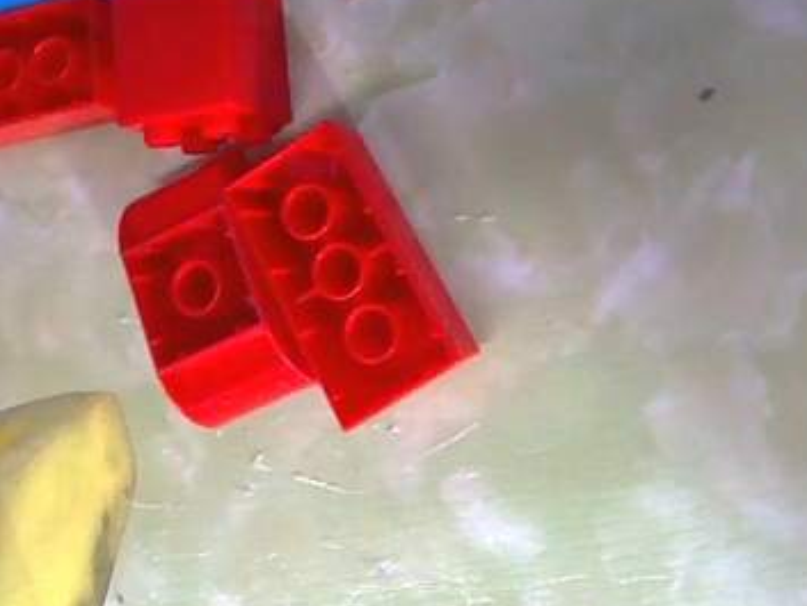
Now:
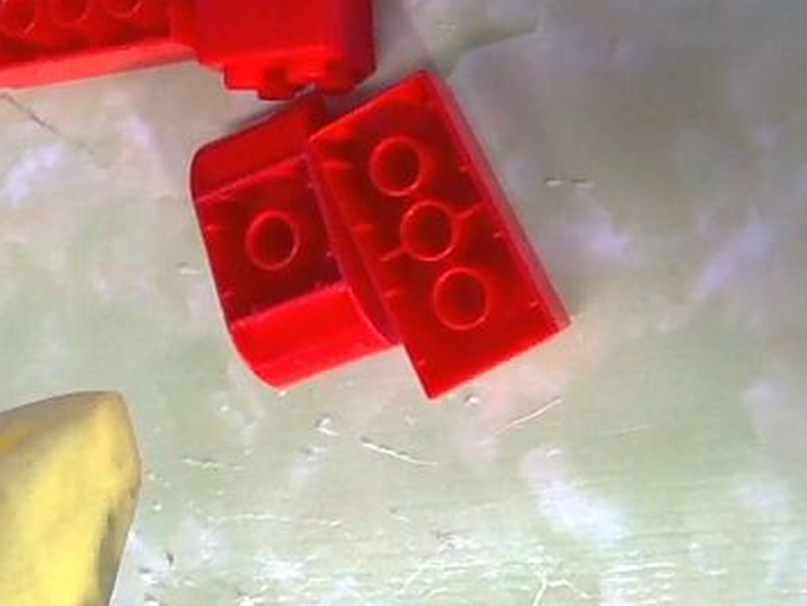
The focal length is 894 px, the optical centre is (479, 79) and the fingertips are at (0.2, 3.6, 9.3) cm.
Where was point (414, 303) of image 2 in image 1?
[329, 340]
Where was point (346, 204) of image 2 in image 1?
[262, 250]
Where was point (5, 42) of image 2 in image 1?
out of view
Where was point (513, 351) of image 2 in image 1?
[420, 380]
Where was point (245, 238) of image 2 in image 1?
[171, 288]
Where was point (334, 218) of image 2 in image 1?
[251, 264]
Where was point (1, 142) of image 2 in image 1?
out of view
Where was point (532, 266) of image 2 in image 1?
[435, 299]
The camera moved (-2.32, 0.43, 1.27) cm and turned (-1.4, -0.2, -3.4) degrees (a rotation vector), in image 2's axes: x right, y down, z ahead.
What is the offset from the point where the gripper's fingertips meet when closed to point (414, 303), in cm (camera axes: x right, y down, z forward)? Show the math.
In image 1: (329, 340)
Lens distortion: small
Corrected for the turn = (329, 340) rotated by (1.4, 0.2, 3.4) degrees = (319, 307)
Shift in x = 319 - 414 = -95 px
Pixels from centre = 319 - 479 = -160 px
Depth = (focal length · move right - pixels from centre · move ahead) / shift = (894 · (-2.32) - (-160) · 1.27) / (-95) = (-2074.08 - (-203.2)) / (-95) = -1870.88 / (-95) = 19.7 cm
Right of the camera = (x - centre x) · depth / focal length = (414 - 479) · 19.7 / 894 = -1.4 cm
Down from the camera = (y - centre y) · depth / focal length = (303 - 79) · 19.7 / 894 = 4.9 cm
Offset = (right, down, depth) - fingertips = (-1.4, 4.9, 19.7) - (0.2, 3.6, 9.3) = (-1.6, 1.3, 10.4) cm
Between the fingers? no
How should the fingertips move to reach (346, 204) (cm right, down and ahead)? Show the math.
In image 1: (262, 250)
Lens distortion: small
Corrected for the turn = (262, 250) rotated by (1.4, 0.2, 3.4) degrees = (257, 214)
Shift in x = 257 - 346 = -89 px
Pixels from centre = 257 - 479 = -222 px
Depth = (focal length · move right - pixels from centre · move ahead) / shift = (894 · (-2.32) - (-222) · 1.27) / (-89) = (-2074.08 - (-281.94)) / (-89) = -1792.14 / (-89) = 20.1 cm
Right of the camera = (x - centre x) · depth / focal length = (346 - 479) · 20.1 / 894 = -3.0 cm
Down from the camera = (y - centre y) · depth / focal length = (204 - 79) · 20.1 / 894 = 2.8 cm
Offset = (right, down, depth) - fingertips = (-3.0, 2.8, 20.1) - (0.2, 3.6, 9.3) = (-3.2, -0.8, 10.8) cm
Between the fingers? no
